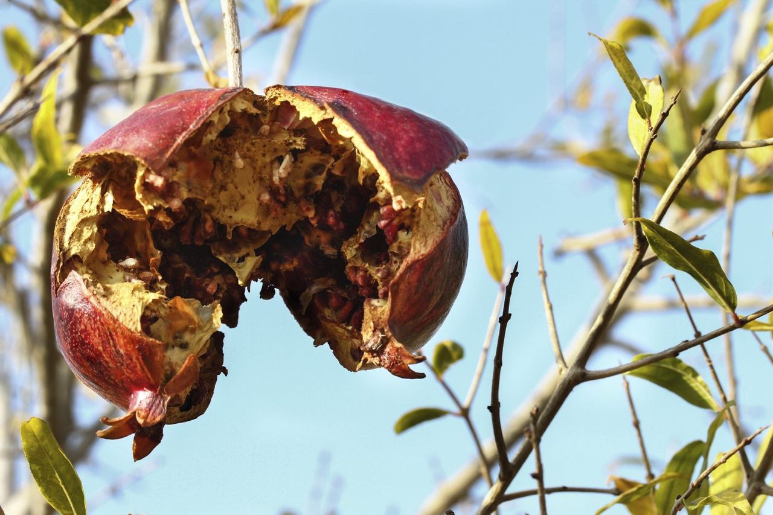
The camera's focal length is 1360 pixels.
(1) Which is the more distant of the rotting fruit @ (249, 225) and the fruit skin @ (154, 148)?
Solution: the rotting fruit
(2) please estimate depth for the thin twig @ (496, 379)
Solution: About 30.1 centimeters from the camera.
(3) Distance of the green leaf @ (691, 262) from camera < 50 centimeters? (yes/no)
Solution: yes
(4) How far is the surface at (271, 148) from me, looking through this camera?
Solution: Roughly 34.5 centimeters.
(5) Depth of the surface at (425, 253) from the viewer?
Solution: The camera is 31.0 centimeters from the surface at (425, 253).
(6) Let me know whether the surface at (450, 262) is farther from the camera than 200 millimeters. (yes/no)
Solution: yes
